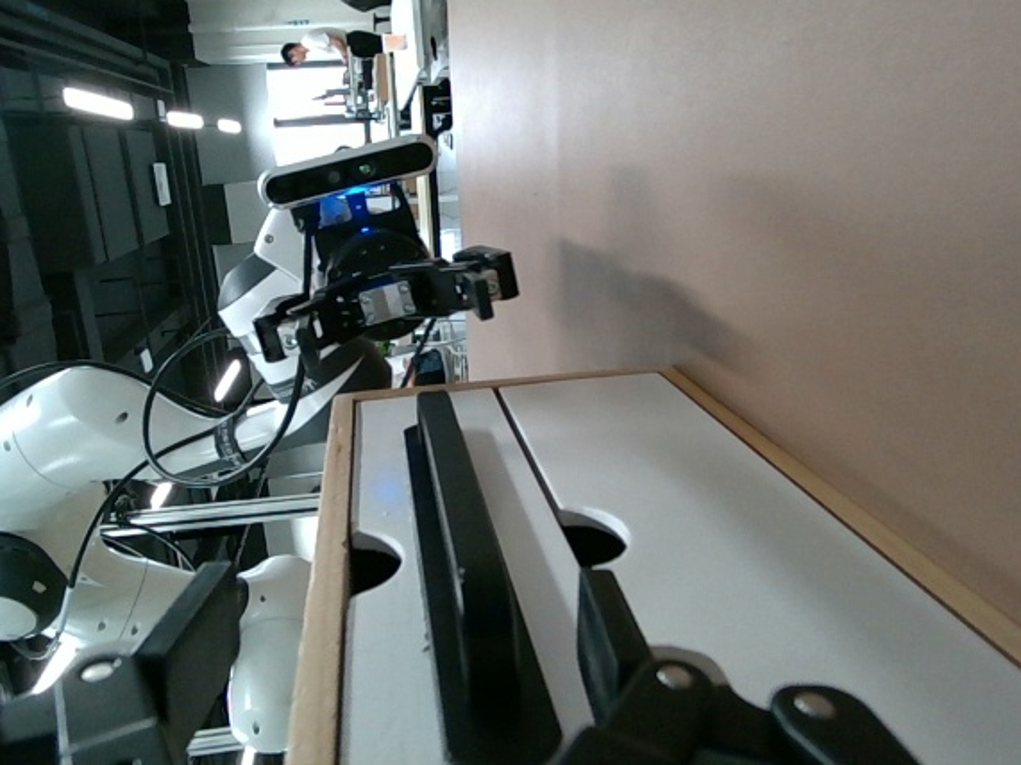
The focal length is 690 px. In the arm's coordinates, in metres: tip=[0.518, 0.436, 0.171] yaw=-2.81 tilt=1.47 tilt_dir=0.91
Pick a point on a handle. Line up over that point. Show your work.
Handle: pixel (464, 624)
Spot straight below the gripper: (469, 583)
Offset right in the picture ≈ 0.007 m
Offset up in the picture ≈ -0.005 m
Picture right, in the arm's axes = (cos(yaw), sin(yaw)) = (cos(-2.81), sin(-2.81)) = (-0.946, -0.326)
Picture up, in the arm's axes = (-sin(yaw), cos(yaw)) = (0.326, -0.946)
Move = offset right × picture right + offset up × picture up = 0.007 × (-0.946, -0.326) + (-0.005) × (0.326, -0.946) = (-0.008, 0.002) m
Target = tip + move = (0.518, 0.436) + (-0.008, 0.002) = (0.510, 0.438) m
Length of the move = √((-0.008)² + 0.002²) = 0.008 m
Already lined up (within 0.02 m)? 0.008 < 0.02, so yes
